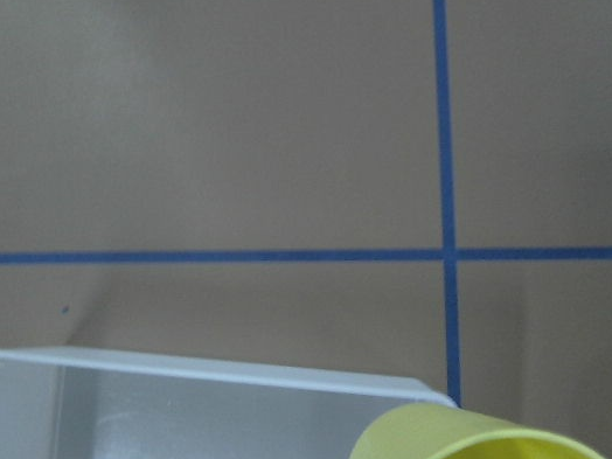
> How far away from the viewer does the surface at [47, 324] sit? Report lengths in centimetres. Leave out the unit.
46.2
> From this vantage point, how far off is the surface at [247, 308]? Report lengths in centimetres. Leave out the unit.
44.0
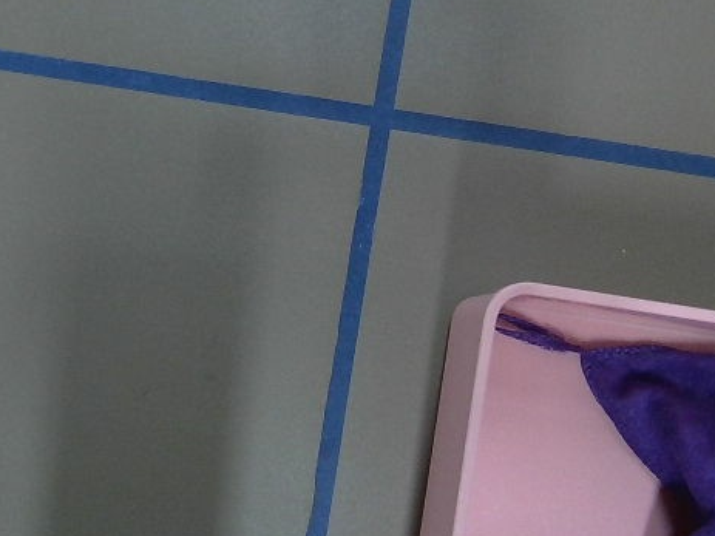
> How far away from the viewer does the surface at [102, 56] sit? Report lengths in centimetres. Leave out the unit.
34.3
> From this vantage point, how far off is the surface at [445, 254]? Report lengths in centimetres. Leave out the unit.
35.4
